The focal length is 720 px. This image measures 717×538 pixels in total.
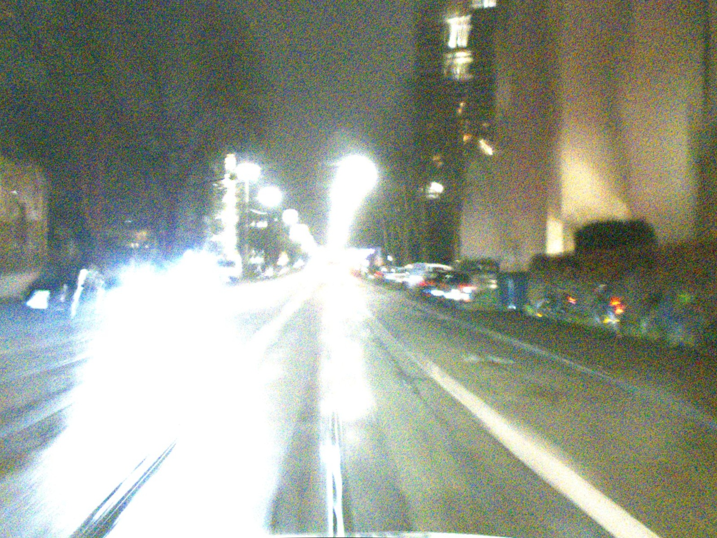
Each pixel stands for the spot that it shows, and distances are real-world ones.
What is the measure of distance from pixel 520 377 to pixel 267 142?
1447 inches

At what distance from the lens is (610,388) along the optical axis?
9654 millimetres

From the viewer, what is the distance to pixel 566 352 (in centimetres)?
1330

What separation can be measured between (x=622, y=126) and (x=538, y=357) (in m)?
29.3

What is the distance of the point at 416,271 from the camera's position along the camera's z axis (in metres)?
43.9

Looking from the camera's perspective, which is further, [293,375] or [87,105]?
[87,105]

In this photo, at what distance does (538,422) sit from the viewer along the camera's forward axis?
7.26 meters

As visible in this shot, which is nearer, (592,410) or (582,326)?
(592,410)

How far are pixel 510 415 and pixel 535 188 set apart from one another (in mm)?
47327

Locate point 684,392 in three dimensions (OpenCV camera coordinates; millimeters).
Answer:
(3982, 1436, 8974)

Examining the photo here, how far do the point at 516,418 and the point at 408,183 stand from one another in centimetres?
3154

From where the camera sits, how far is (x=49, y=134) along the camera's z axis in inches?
1130

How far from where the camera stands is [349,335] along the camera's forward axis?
52.0 ft

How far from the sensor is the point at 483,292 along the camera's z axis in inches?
1104

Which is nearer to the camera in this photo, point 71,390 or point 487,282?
point 71,390

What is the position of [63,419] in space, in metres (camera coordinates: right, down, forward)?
(-2.87, 1.40, 6.98)

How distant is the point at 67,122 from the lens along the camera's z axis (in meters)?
27.9

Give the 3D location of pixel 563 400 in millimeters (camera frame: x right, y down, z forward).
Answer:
(2448, 1494, 8723)

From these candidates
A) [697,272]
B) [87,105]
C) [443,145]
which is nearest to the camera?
[697,272]

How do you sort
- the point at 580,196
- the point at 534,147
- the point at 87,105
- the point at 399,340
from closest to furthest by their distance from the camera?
1. the point at 399,340
2. the point at 87,105
3. the point at 580,196
4. the point at 534,147

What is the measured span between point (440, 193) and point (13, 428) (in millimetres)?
33406

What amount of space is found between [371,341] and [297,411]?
24.1 ft

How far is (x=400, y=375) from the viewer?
408 inches
